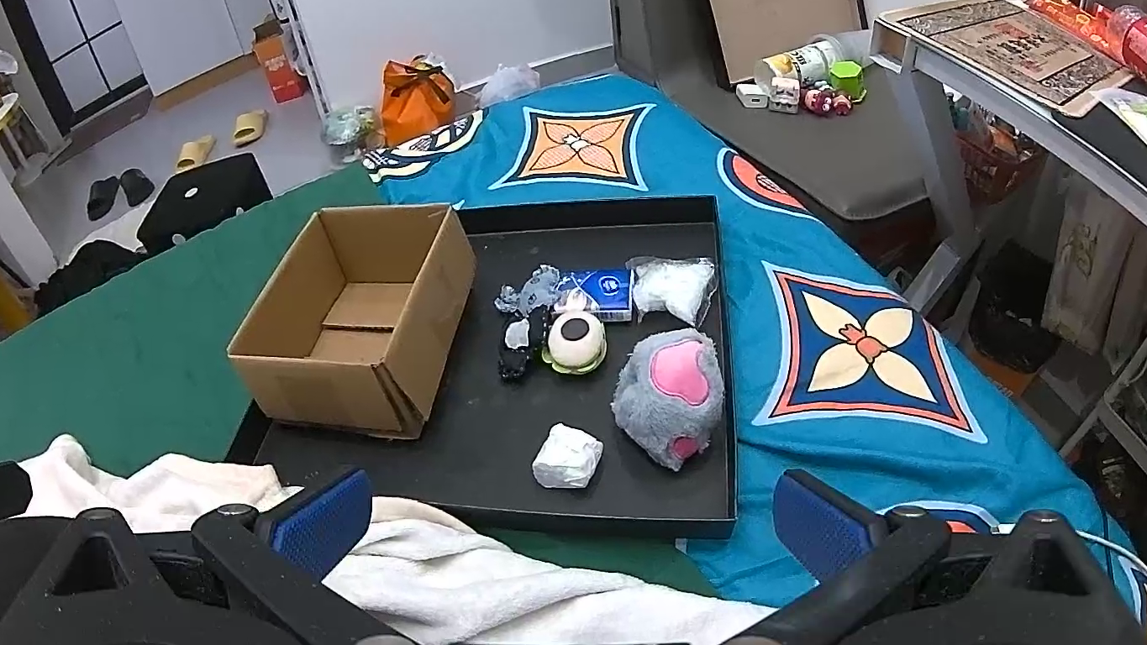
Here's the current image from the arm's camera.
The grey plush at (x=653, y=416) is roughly 81 millimetres across.
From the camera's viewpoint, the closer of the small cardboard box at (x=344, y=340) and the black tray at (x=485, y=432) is the black tray.
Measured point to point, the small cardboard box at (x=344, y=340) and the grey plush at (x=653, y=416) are 318 millimetres apart.
